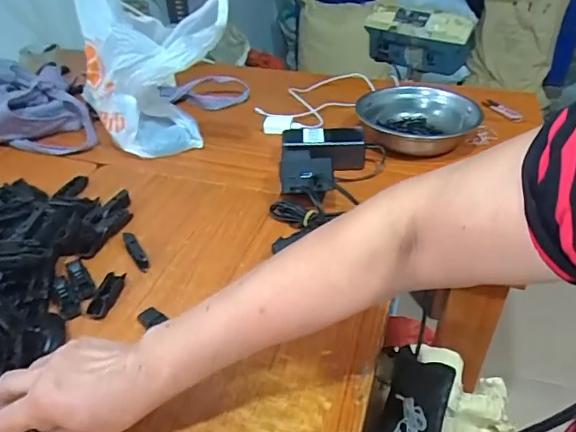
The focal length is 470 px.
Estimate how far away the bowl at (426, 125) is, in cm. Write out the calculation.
Opposite edges: (354, 109), (483, 120)
Physical size ≈ 21.3 cm
Size in pixels = √((483 - 354)² + (120 - 109)²) = 129 px
Distance = focal length · physical size / size in pixels = 470 · 21.3 / 129 = 77.6 cm
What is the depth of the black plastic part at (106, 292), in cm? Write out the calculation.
Opposite edges: (124, 273), (98, 319)
Physical size ≈ 6.0 cm
Size in pixels = √((124 - 98)² + (319 - 273)²) = 53 px
Distance = focal length · physical size / size in pixels = 470 · 6.0 / 53 = 53.2 cm
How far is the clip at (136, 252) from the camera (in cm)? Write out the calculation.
Opposite edges: (122, 232), (146, 271)
Physical size ≈ 5.6 cm
Size in pixels = √((146 - 122)² + (271 - 232)²) = 46 px
Distance = focal length · physical size / size in pixels = 470 · 5.6 / 46 = 57.2 cm
